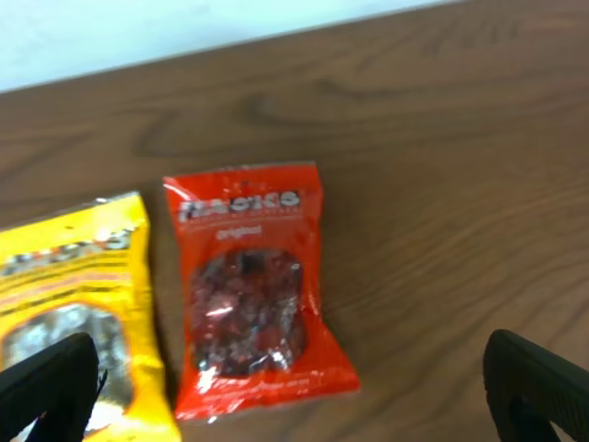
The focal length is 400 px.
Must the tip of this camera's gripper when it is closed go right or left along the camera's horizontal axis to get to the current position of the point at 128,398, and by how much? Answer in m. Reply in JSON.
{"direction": "left", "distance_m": 0.094}

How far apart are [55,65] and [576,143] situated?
0.474 meters

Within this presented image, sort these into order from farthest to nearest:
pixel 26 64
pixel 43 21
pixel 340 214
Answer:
pixel 26 64
pixel 43 21
pixel 340 214

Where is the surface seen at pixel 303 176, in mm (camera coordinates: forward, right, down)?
(301, 7, -34)

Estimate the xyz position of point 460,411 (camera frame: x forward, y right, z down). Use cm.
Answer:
(25.9, 10.7, 12.3)

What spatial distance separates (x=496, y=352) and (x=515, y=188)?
0.275m

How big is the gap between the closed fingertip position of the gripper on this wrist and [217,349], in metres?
0.158

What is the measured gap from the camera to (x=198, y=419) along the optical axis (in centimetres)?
23.4

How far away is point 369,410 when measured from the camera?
25.7 centimetres

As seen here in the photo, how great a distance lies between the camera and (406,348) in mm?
273

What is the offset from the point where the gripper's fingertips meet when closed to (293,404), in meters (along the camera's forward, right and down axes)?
(0.162, 0.002, 0.084)

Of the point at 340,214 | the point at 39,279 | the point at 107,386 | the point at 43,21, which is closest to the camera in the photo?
the point at 107,386

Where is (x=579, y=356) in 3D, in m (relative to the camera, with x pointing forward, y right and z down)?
(0.276, 0.196, 0.093)

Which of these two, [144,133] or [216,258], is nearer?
[216,258]

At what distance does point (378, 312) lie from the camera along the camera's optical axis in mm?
282

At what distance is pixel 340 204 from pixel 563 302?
0.576 feet

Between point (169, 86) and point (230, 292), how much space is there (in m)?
0.208

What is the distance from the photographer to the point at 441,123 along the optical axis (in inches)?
13.74

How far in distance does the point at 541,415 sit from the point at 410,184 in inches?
10.26

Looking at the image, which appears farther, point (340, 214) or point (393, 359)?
point (340, 214)

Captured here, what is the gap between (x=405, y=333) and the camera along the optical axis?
10.91 inches

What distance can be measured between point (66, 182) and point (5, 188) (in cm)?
4.8

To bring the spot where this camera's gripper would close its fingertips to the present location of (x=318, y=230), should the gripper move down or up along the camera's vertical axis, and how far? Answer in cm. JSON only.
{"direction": "up", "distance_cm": 2.8}

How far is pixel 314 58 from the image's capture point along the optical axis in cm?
37.4

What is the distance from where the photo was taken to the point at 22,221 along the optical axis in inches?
11.74

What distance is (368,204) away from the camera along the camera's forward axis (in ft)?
1.032

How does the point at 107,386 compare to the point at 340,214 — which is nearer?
the point at 107,386
